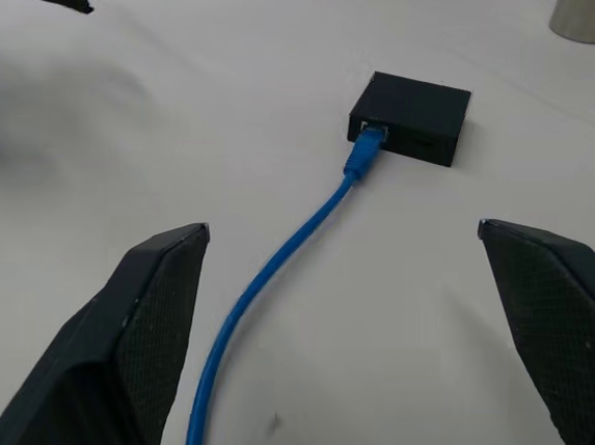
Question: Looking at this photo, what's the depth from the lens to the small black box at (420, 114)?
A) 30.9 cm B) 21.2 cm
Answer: B

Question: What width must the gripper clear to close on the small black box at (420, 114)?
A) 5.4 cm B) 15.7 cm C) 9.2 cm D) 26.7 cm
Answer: A

